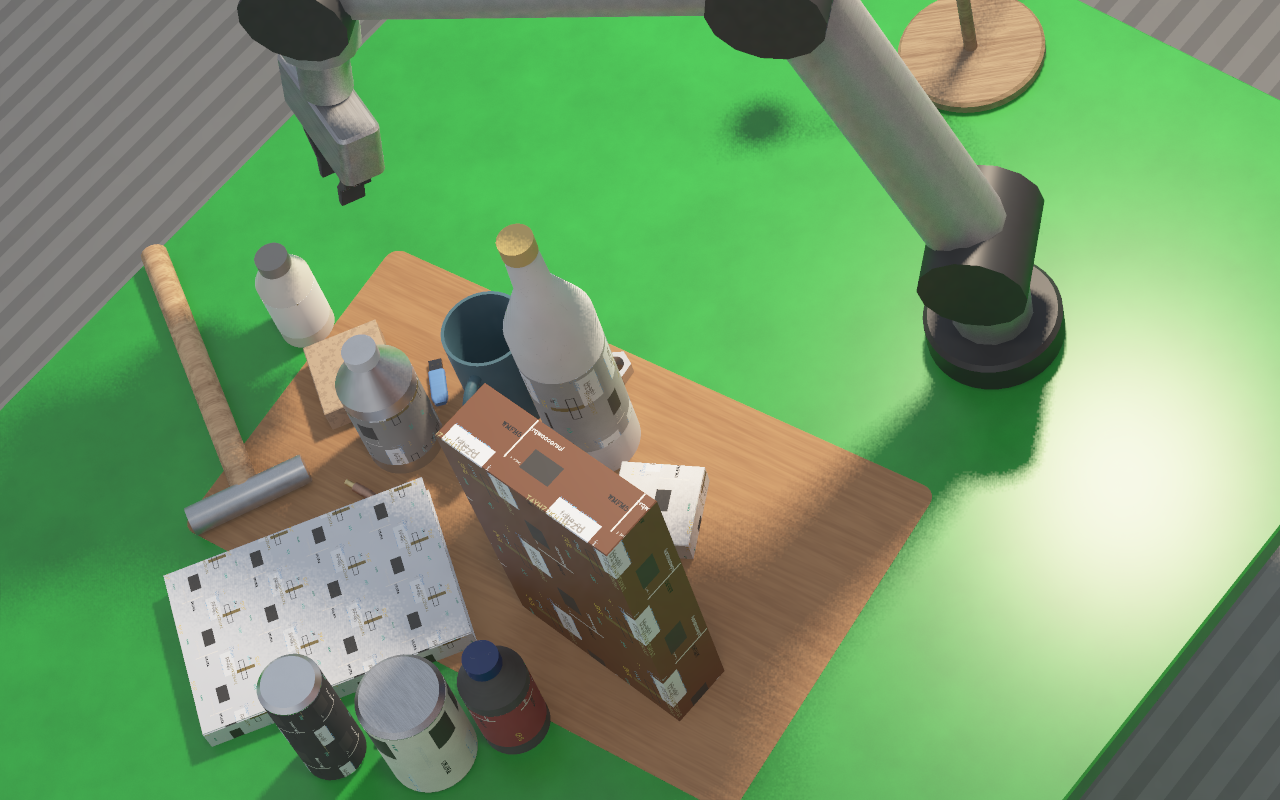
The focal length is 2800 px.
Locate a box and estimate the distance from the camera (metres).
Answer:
[583,550], 2.047 metres

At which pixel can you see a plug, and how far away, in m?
(359, 489), 2.416 m

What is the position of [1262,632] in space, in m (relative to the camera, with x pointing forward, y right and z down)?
(2.979, 0.663, 0.248)

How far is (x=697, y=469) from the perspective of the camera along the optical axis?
2340 mm

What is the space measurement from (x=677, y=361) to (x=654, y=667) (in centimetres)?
35.7

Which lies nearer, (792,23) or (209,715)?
(792,23)

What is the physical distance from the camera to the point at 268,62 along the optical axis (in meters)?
3.690

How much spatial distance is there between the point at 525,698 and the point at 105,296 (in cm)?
150.1

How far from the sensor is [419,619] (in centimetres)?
232.0

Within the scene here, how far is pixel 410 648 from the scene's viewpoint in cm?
230.7

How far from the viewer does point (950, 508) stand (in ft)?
7.545

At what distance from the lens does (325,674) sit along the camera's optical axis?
90.95 inches

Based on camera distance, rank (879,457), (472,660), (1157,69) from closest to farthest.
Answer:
(472,660)
(879,457)
(1157,69)

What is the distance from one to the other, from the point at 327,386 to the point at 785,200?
0.439 m

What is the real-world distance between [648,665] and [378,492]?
1.185 ft

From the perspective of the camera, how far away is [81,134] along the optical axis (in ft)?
12.107

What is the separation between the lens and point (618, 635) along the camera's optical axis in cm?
217.1

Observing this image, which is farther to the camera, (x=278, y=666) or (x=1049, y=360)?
(x=1049, y=360)

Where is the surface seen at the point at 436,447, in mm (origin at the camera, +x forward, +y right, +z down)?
(2424, -176, 41)
